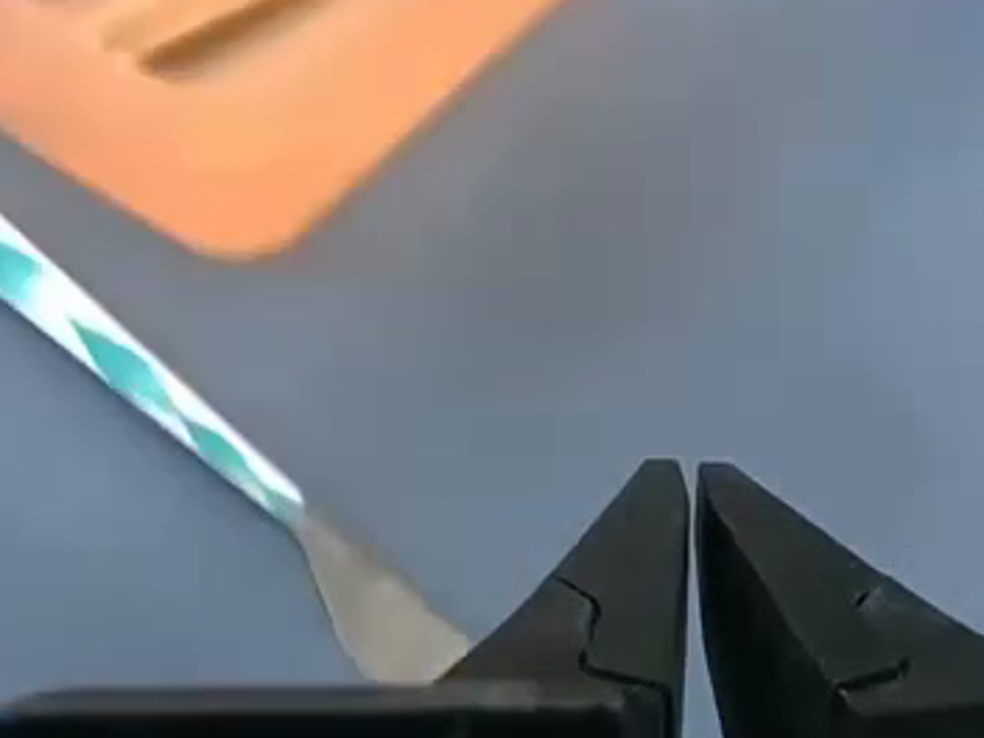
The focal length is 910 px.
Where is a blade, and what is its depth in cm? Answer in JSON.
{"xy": [406, 644], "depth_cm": 18.9}
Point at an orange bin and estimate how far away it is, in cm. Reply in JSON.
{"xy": [225, 138], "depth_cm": 19.8}
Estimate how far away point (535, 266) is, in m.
0.26
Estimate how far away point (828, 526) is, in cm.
22.8
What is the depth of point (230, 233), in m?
0.23
